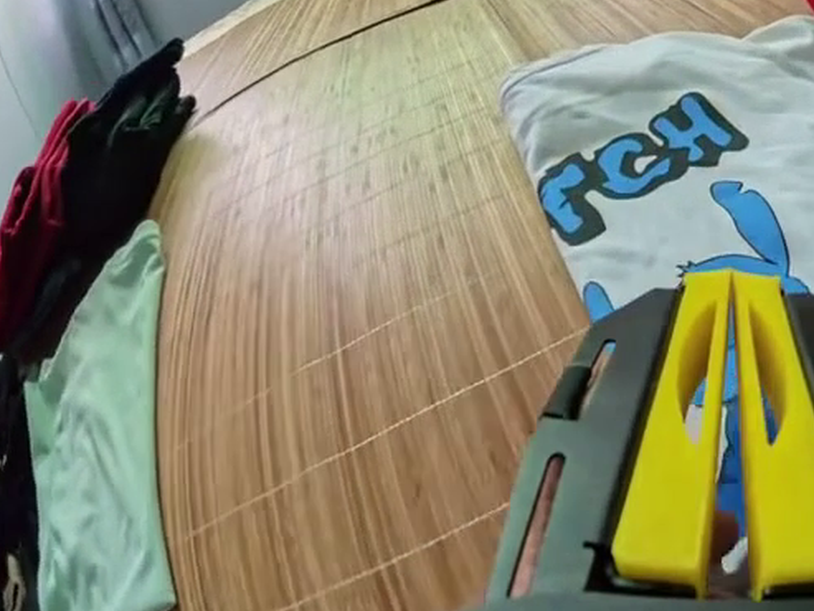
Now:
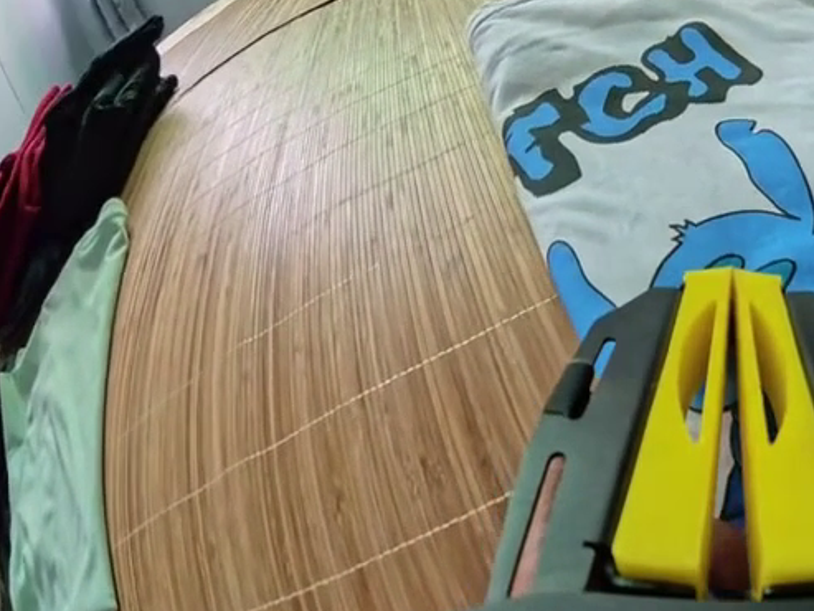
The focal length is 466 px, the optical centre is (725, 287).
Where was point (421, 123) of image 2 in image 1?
[460, 171]
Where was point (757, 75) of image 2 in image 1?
[743, 142]
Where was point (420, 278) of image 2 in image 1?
[477, 310]
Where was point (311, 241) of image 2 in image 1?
[370, 275]
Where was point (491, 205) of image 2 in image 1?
[532, 251]
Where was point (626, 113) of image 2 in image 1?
[638, 173]
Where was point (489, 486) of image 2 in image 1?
hidden
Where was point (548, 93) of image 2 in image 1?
[574, 156]
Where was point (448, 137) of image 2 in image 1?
[487, 188]
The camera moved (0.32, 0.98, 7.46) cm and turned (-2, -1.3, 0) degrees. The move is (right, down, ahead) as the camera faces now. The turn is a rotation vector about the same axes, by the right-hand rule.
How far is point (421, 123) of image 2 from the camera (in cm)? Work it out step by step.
Match in image 1: (460, 171)
Lens distortion: too large to triangulate
Estimated depth ≈ 30.6 cm
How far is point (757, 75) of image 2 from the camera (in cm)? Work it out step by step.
Match in image 1: (743, 142)
Lens distortion: too large to triangulate
Estimated depth ≈ 29.0 cm
